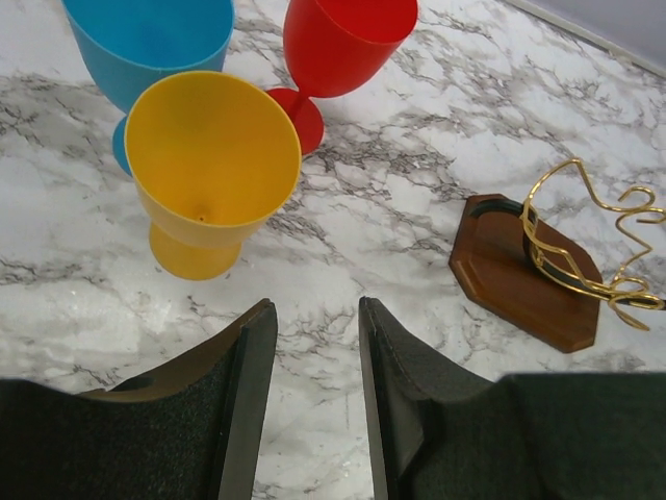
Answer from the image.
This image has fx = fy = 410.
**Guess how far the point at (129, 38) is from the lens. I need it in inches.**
approx. 10.3 inches

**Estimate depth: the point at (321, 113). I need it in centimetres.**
approx. 42.2 centimetres

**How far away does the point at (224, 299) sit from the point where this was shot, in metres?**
approx. 0.342 metres

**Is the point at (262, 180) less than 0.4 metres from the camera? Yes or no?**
yes

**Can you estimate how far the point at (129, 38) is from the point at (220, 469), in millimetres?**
approx. 284 millimetres

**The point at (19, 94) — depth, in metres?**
approx. 0.320 metres

